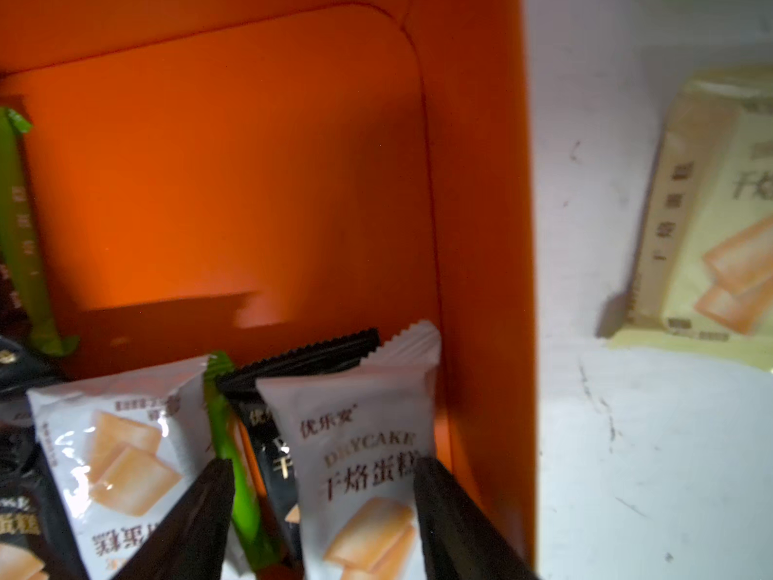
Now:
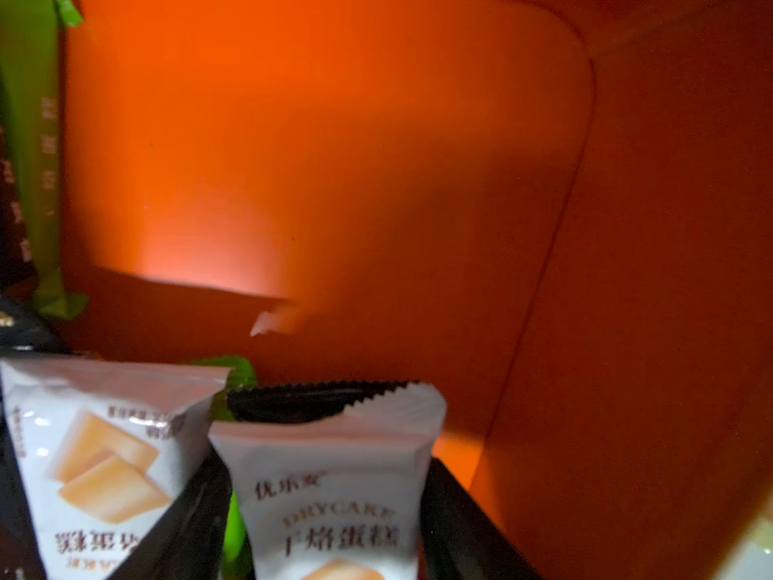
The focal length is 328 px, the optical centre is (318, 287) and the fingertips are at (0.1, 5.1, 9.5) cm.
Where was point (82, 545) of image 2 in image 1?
[117, 543]
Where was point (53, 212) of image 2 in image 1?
[37, 272]
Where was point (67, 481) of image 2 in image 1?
[95, 481]
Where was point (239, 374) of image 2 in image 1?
[219, 366]
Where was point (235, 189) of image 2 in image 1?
[170, 214]
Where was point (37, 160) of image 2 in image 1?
[15, 233]
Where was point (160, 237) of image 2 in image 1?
[123, 270]
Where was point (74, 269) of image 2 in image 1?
[64, 318]
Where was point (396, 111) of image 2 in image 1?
[270, 114]
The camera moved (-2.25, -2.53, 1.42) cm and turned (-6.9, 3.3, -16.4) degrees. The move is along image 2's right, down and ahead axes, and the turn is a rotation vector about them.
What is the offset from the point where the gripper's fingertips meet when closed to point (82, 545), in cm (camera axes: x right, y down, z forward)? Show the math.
Match in image 1: (117, 543)
Lens distortion: small
Without the rotation = (117, 543) rotated by (6.9, -3.3, 16.4) degrees = (48, 429)
Disparity in y = 429 - 545 = -116 px
Pixels from centre = 429 - 287 = 142 px
Depth = (focal length · move down - pixels from centre · move ahead) / disparity = (328 · (-2.53) - 142 · 1.42) / (-116) = (-829.84 - 201.64) / (-116) = -1031.48 / (-116) = 8.9 cm
Right of the camera ≈ -6.4 cm
Down from the camera ≈ 6.5 cm
Offset = (right, down, depth) - fingertips = (-6.4, 6.5, 8.9) - (0.1, 5.1, 9.5) = (-6.5, 1.4, -0.6) cm
Would closing now pinch that exact spot? no
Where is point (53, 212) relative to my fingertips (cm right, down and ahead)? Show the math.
Match in image 1: (37, 272)
Lens distortion: small
Without the rotation = (37, 272) rotated by (6.9, -3.3, 16.4) degrees = (17, 142)
Disparity in y = 142 - 212 = -70 px
Pixels from centre = 142 - 287 = -145 px
Depth = (focal length · move down - pixels from centre · move ahead) / disparity = (328 · (-2.53) - (-145) · 1.42) / (-70) = (-829.84 - (-205.9)) / (-70) = -623.94 / (-70) = 8.9 cm
Right of the camera = (x - centre x) · depth / focal length = (53 - 318) · 8.9 / 328 = -7.2 cm
Down from the camera = (y - centre y) · depth / focal length = (212 - 287) · 8.9 / 328 = -2.0 cm
Offset = (right, down, depth) - fingertips = (-7.2, -2.0, 8.9) - (0.1, 5.1, 9.5) = (-7.3, -7.1, -0.6) cm
Would closing now pinch that exact spot? no
